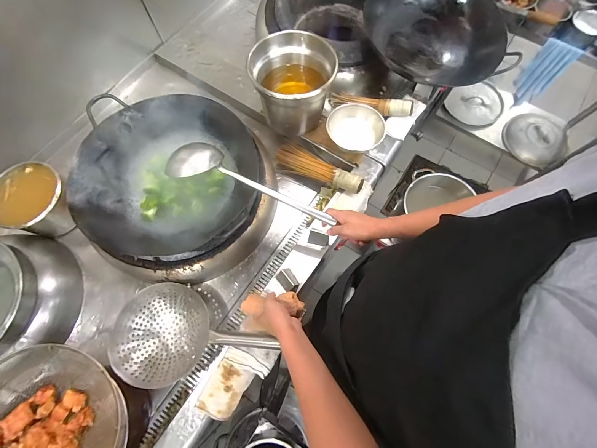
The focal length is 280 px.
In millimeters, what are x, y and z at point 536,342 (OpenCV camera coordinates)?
(139, 69, 163)

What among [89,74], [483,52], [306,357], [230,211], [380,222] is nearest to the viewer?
[306,357]

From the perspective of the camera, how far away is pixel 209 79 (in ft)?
3.212

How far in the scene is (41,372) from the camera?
562 mm

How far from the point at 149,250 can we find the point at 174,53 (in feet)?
2.675

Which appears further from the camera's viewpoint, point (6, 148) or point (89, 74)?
point (89, 74)

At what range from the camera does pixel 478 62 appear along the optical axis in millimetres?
838

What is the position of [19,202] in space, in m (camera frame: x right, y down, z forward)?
(-0.744, -0.057, 0.747)

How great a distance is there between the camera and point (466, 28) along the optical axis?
91.0 cm

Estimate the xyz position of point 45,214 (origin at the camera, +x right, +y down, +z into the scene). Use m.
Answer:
(-0.689, -0.025, 0.763)

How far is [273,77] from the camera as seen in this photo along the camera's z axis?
2.836 feet

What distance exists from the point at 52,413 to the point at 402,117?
45.25 inches

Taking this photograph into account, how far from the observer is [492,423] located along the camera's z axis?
6.29 inches

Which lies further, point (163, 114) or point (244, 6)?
point (244, 6)

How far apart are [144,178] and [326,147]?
53.0 centimetres

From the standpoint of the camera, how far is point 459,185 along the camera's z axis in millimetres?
1032

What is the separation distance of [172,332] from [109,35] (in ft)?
3.647

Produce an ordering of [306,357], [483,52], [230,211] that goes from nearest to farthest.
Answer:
[306,357], [230,211], [483,52]

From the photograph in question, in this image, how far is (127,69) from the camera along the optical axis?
1.000m

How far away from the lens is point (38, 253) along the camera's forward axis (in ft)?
2.541

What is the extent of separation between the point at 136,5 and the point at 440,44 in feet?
3.615

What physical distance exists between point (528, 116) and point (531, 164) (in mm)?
266
